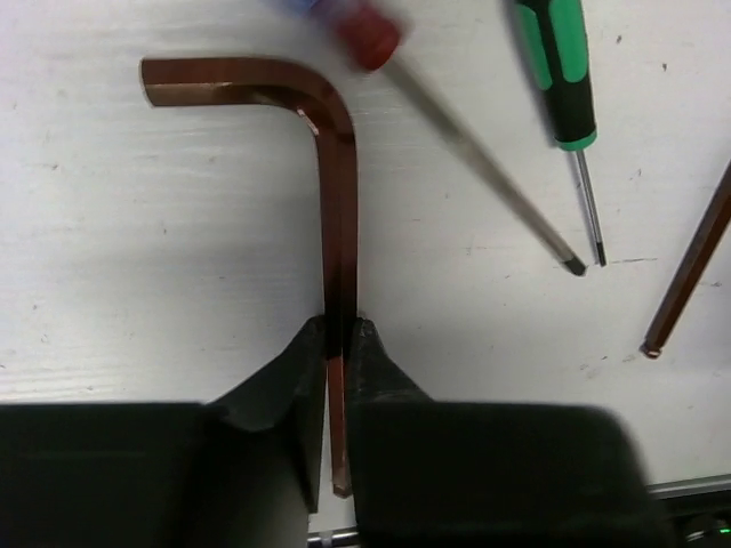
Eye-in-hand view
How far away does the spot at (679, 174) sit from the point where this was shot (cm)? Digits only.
12.9
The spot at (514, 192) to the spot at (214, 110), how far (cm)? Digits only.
8.2
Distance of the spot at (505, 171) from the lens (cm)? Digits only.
12.1
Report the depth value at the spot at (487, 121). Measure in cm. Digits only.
11.2
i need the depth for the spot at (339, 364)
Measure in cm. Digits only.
10.1
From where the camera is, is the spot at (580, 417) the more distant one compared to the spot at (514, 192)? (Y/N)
N
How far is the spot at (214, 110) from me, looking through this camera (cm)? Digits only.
10.2
